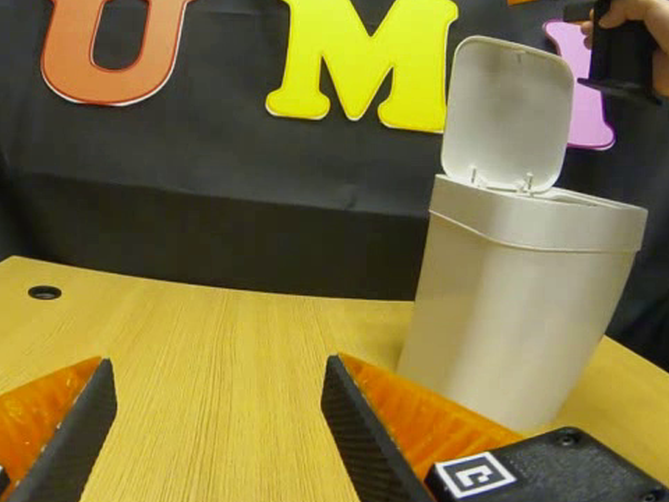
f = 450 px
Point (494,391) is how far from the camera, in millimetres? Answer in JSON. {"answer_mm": 368}
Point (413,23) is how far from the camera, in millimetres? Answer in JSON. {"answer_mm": 694}
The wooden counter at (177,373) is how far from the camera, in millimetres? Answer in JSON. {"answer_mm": 448}
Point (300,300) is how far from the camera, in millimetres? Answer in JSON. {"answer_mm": 737}
